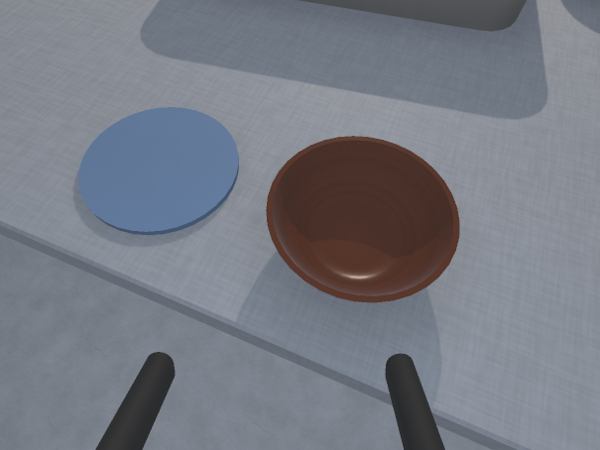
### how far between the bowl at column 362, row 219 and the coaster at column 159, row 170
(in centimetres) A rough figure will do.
12 cm.

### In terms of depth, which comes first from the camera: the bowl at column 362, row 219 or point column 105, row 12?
The bowl at column 362, row 219.

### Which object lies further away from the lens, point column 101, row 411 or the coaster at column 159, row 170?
Point column 101, row 411.

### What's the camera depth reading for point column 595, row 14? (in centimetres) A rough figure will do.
33 cm.

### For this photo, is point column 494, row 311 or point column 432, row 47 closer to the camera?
Point column 494, row 311.

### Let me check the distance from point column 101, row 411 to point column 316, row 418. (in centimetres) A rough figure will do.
44 cm.

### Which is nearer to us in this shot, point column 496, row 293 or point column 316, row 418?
Point column 496, row 293.

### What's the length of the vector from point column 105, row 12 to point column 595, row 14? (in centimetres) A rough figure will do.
41 cm.

